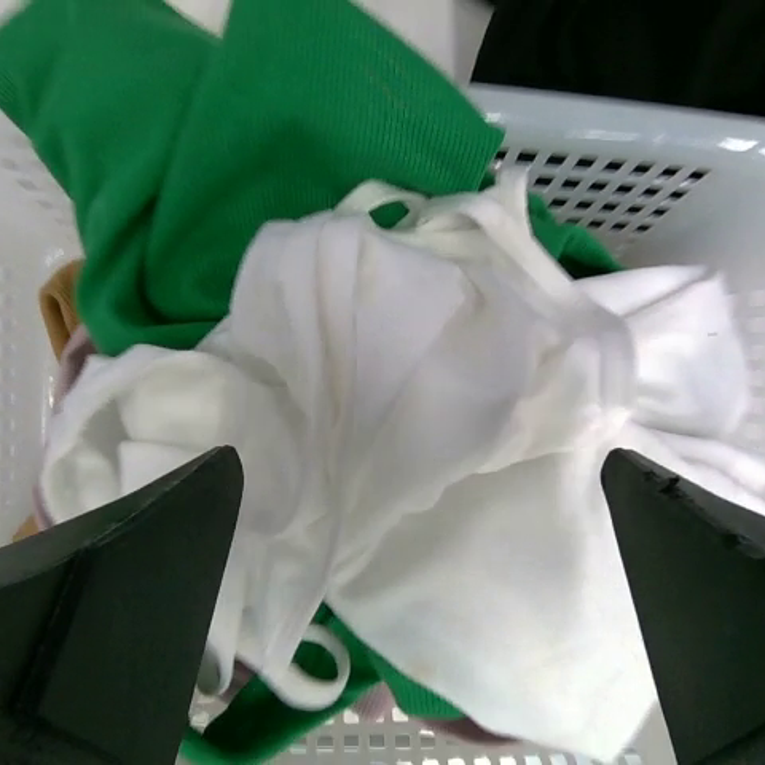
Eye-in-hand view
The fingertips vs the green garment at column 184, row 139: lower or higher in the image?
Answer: lower
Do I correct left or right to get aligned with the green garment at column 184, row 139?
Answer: left
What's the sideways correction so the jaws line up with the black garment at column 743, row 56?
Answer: right: 12.4cm
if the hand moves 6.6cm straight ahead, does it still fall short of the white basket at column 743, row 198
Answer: yes
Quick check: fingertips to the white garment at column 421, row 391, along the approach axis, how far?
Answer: 1.5cm
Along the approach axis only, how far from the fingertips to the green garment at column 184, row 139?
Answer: 7.5cm
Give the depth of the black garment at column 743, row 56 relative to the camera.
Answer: 24.7cm
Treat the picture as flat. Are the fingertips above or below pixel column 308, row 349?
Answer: below
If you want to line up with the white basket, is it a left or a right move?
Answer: right
